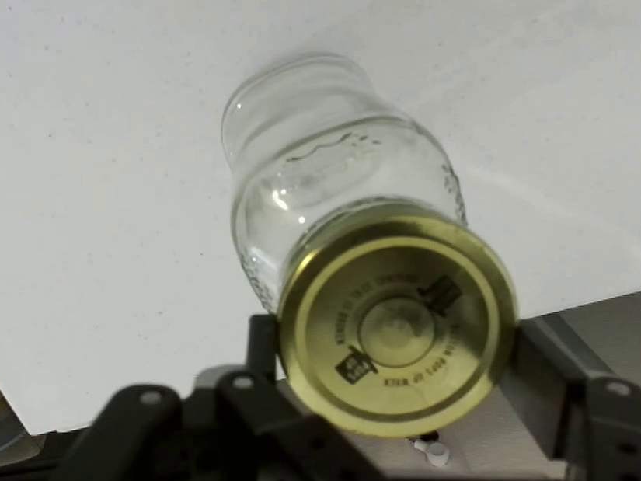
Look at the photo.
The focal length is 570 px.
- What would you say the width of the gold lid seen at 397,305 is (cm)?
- 6.3 cm
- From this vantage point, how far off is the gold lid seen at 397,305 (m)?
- 0.152 m
